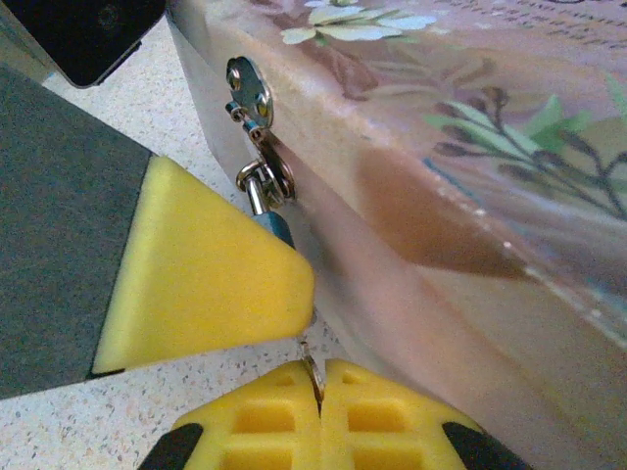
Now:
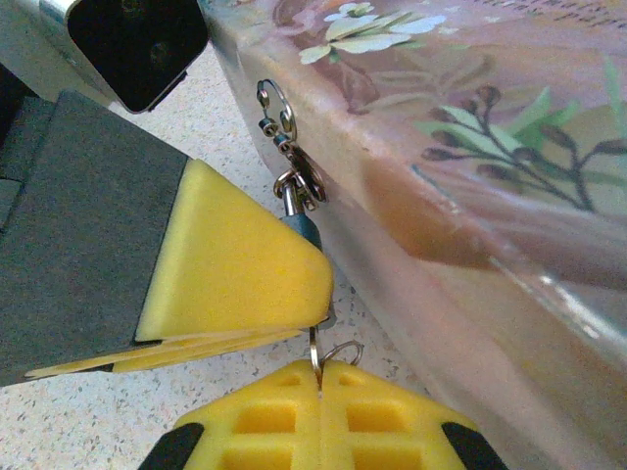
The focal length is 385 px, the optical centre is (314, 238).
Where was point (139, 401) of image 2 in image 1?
[90, 429]
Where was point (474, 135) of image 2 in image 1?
moved
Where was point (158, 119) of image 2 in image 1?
[112, 110]
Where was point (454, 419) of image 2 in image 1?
on the gripper
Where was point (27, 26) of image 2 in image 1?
out of view
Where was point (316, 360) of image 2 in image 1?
moved
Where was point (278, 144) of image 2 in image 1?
moved
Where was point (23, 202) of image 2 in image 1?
out of view
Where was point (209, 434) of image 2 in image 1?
on the gripper
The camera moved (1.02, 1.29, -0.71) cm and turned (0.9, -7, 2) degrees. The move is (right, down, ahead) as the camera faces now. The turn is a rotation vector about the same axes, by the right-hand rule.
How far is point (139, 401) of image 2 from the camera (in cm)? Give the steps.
In image 1: (90, 429)
Lens distortion: small
Corrected for the turn = (90, 429) rotated by (-0.9, 7, -2) degrees = (154, 432)
Disparity in y = 432 − 401 = 31 px
Pixels from centre = 432 − 238 = 194 px
Depth = (focal length × move down − pixels from centre × move ahead) / disparity = (385 × 1.29 − 194 × (-0.71)) / 31 = (496.65 − (-137.74)) / 31 = 634.39 / 31 = 20.5 cm
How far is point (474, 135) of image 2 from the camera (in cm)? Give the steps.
In image 1: it moved, so can't triangulate
Depth ≈ 5.6 cm
